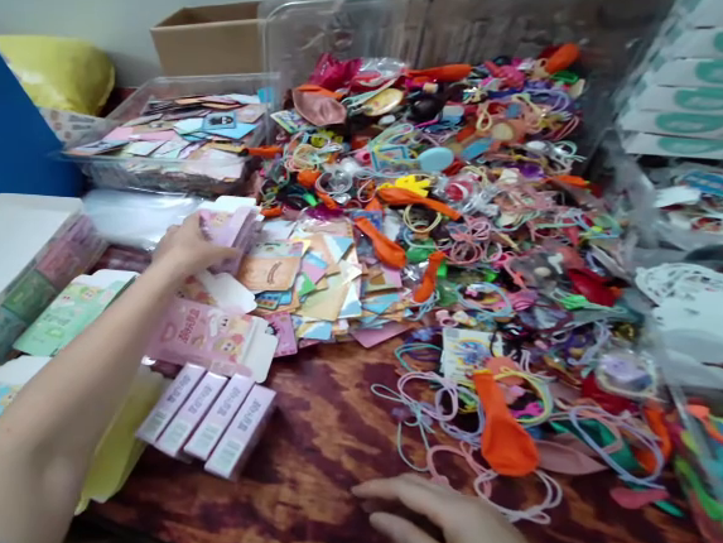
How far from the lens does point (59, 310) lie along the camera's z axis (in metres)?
0.396

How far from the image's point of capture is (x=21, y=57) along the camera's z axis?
64.5 cm

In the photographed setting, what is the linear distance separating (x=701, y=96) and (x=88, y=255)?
2.420ft

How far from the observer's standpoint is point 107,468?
317 millimetres

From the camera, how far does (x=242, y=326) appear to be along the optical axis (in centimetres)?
41.8

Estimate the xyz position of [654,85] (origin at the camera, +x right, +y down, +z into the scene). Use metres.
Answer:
(0.297, -0.267, 0.520)

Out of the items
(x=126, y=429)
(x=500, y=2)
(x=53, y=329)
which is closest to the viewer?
(x=126, y=429)

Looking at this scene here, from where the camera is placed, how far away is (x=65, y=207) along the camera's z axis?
436mm

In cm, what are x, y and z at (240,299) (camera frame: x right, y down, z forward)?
(-13.3, 4.3, 43.4)

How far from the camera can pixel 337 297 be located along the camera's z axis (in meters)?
0.459

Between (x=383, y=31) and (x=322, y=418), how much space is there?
2.361 feet

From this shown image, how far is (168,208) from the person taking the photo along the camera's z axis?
2.009ft

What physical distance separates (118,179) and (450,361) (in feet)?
2.028

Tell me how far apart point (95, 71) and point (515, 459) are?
4.004ft

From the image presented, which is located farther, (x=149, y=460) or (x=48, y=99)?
(x=48, y=99)

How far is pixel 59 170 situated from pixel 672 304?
0.815 metres

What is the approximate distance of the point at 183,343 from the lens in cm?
39.3

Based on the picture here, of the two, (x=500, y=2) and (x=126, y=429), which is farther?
(x=500, y=2)

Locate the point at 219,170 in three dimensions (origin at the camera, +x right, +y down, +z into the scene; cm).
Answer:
(-21.8, -21.3, 58.7)

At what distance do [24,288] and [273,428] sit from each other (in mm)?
346

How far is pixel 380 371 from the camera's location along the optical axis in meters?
0.464

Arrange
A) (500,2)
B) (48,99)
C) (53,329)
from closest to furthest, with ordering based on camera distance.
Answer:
(53,329), (500,2), (48,99)
